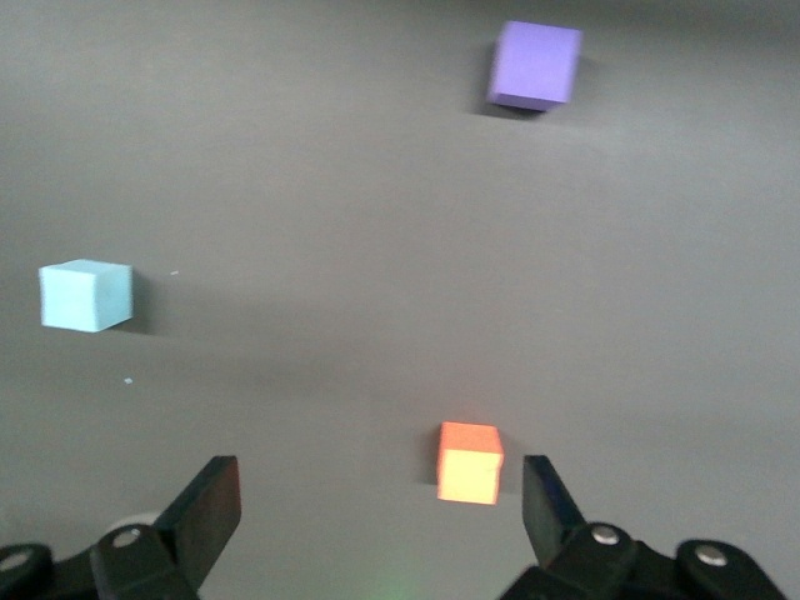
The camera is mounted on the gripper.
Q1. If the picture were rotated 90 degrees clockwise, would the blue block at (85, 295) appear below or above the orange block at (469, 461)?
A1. above

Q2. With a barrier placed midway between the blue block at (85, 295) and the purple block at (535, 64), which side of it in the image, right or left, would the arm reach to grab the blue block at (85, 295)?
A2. left

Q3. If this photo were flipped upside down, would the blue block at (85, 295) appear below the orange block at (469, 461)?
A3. yes

